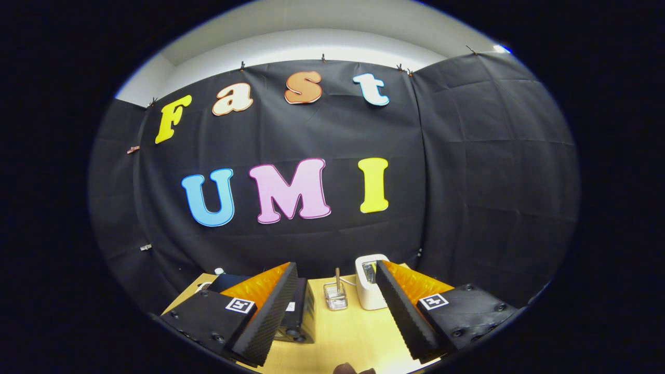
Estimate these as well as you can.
> Estimate the true distance between the spot at pixel 442,227 and the spot at pixel 274,235.
1) 0.920 metres
2) 1.974 metres
3) 2.891 metres
4) 1.347 metres
1)
> Report the point-to-point distance between the spot at pixel 287,266 and the spot at pixel 273,93.
1) 0.616 metres
2) 0.402 metres
3) 0.946 metres
3)
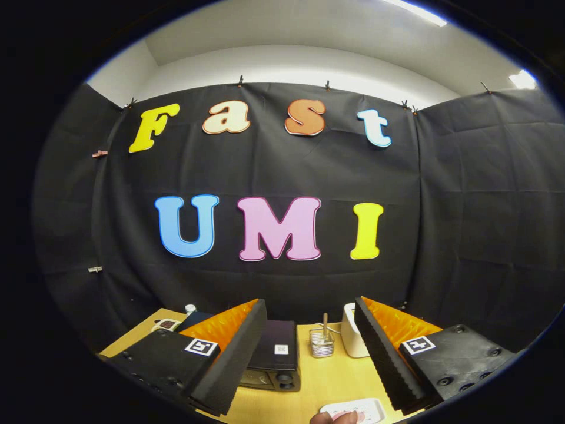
> Estimate the true distance between the spot at pixel 338,241 and the spot at pixel 367,272.
1) 0.240 metres
2) 0.495 metres
1)
> Report the point-to-point distance between the spot at pixel 160,255 and the spot at pixel 298,122.
1) 0.990 metres
2) 1.402 metres
3) 1.985 metres
4) 2.810 metres
1)
